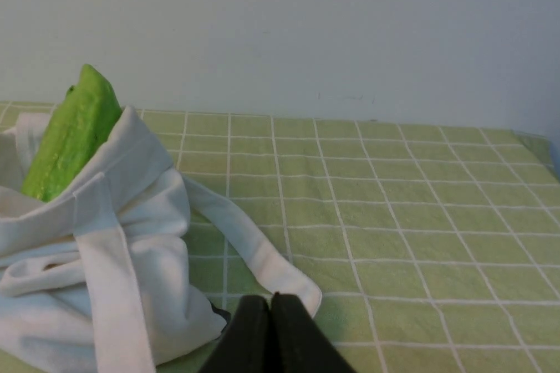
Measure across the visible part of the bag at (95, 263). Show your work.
Real span ~ 14.7 cm
Edges: (11, 353), (180, 173)
Span in the image = sqrt((180 - 11)**2 + (353 - 173)**2) = 247 px
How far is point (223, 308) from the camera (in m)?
0.337
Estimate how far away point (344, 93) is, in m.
0.574
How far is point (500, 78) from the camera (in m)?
0.563
